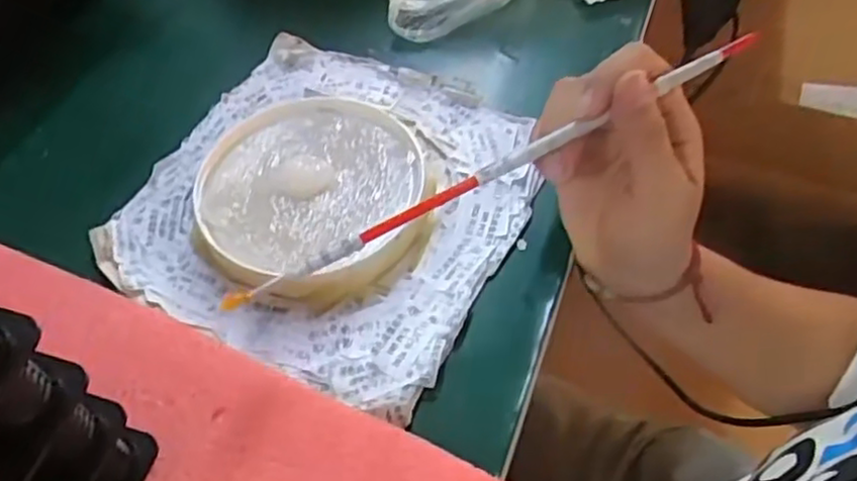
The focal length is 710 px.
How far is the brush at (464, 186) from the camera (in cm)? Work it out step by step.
Edge pixels: (220, 307), (757, 37)
True span parallel to the image plane ≈ 25.2 cm
Span in the image = √((757 - 220)² + (307 - 37)²) = 601 px
Distance = focal length × true span / span in the image = 710 × 25.2 / 601 = 29.8 cm
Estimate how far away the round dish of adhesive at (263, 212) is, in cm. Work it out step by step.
Edge pixels: (192, 194), (430, 194)
True span parallel to the image plane ≈ 12.5 cm
Span in the image = 430 - 192 = 238 px
Distance = focal length × true span / span in the image = 710 × 12.5 / 238 = 37.3 cm
